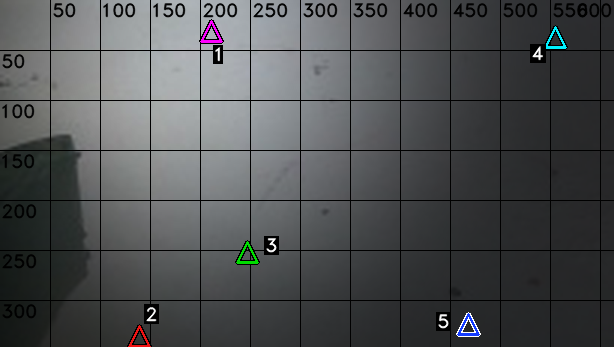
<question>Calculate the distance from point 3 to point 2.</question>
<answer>4 cm</answer>
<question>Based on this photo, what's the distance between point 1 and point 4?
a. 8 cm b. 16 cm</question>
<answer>b</answer>
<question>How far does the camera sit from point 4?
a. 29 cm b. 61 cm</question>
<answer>a</answer>
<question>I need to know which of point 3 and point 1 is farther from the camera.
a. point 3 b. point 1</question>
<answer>b</answer>
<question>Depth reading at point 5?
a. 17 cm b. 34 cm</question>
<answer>a</answer>
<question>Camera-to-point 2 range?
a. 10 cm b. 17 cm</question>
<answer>b</answer>
